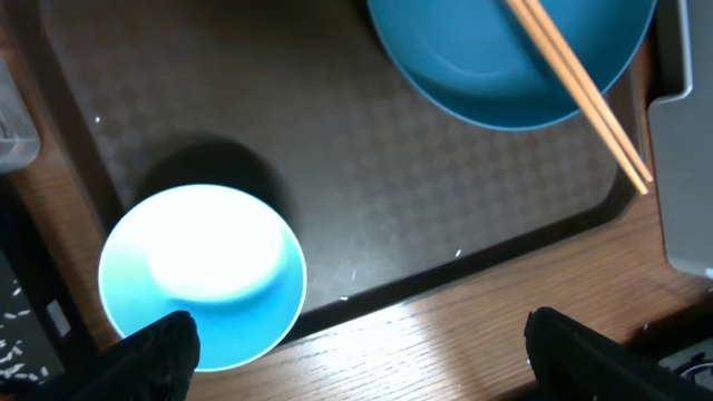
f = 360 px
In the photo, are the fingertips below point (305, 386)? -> No
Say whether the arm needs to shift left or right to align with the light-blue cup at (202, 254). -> Left
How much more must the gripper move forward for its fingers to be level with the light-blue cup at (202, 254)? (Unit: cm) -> ~14.3 centimetres
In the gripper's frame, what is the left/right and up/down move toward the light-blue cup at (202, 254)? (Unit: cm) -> Left: 11.1 centimetres, down: 7.5 centimetres
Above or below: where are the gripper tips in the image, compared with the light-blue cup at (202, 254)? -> Below
